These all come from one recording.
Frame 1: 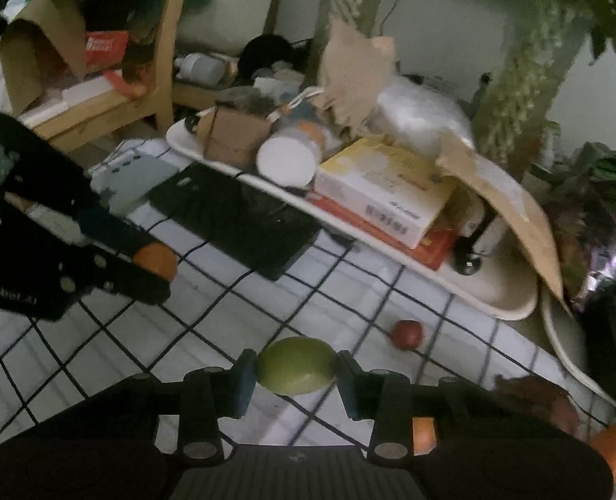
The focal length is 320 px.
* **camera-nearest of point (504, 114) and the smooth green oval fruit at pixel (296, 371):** smooth green oval fruit at pixel (296, 371)
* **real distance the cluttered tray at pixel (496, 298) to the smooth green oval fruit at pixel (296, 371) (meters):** 0.201
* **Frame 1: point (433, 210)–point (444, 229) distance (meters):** 0.037
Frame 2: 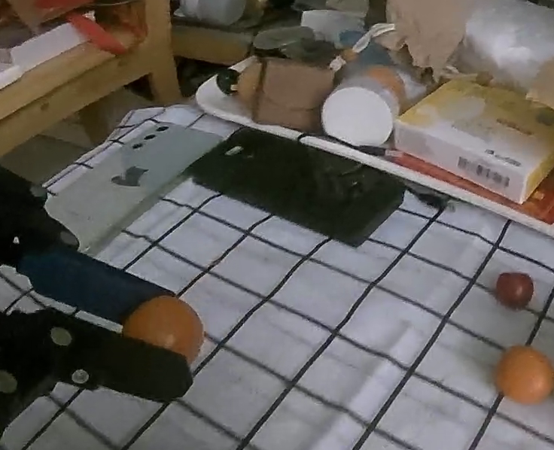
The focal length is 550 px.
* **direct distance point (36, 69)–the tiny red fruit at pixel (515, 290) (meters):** 0.702
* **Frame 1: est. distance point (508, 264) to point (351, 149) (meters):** 0.192
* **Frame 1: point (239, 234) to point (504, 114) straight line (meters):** 0.298
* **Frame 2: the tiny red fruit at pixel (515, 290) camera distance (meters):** 0.295
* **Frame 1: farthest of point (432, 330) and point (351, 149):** point (351, 149)
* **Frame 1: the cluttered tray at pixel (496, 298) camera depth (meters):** 0.245
